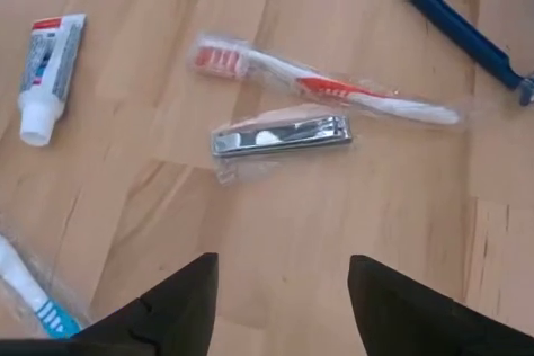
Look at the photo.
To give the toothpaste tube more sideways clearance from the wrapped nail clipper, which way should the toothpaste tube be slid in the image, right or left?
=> left
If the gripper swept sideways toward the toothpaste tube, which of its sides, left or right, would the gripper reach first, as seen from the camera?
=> right
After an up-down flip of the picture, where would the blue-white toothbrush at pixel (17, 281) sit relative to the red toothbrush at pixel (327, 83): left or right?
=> left
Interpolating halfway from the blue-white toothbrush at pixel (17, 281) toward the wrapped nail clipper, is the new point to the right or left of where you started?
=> right
